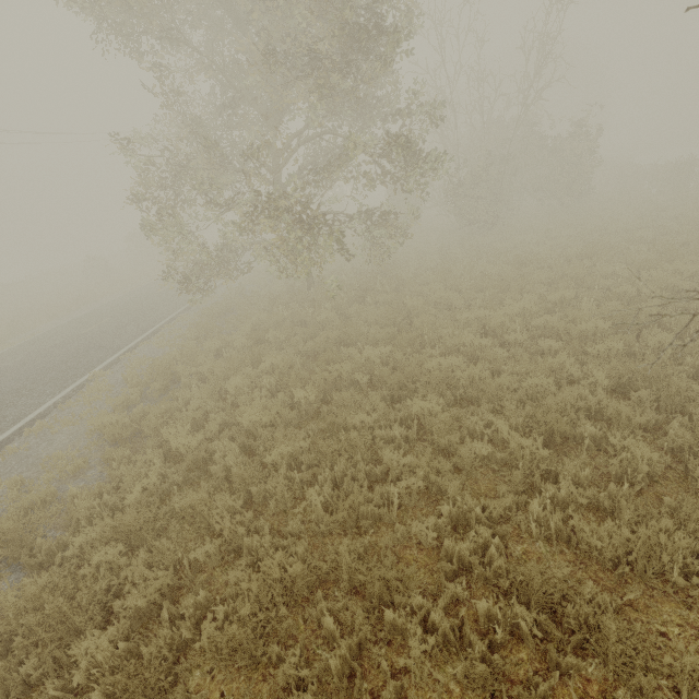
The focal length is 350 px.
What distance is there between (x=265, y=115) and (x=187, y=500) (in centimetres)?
1101

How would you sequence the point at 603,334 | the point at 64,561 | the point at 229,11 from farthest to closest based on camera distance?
the point at 229,11 → the point at 603,334 → the point at 64,561

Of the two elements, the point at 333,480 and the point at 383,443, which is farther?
the point at 383,443

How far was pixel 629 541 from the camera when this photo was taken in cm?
369

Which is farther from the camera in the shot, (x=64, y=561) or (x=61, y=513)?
(x=61, y=513)

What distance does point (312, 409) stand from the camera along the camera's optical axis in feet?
23.8

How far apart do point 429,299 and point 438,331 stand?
93.6 inches

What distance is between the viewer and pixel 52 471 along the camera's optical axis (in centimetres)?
679

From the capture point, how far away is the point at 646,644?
9.48ft

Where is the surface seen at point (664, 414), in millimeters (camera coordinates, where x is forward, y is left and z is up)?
(5172, -4663, -962)

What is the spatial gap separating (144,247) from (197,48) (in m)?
29.6

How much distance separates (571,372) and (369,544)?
15.6 ft

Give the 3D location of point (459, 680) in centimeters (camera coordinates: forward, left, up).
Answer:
(313, -98, -297)

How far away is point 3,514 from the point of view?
5816 mm

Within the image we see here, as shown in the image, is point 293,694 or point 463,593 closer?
point 293,694

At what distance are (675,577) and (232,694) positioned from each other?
426cm

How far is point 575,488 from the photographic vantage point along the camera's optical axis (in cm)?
422

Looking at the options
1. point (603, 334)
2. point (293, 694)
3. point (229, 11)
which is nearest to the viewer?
point (293, 694)

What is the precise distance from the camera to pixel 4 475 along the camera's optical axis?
694 centimetres

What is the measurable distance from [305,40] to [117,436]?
10111 millimetres

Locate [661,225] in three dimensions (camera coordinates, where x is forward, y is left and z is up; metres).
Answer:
(13.01, -11.61, 4.61)
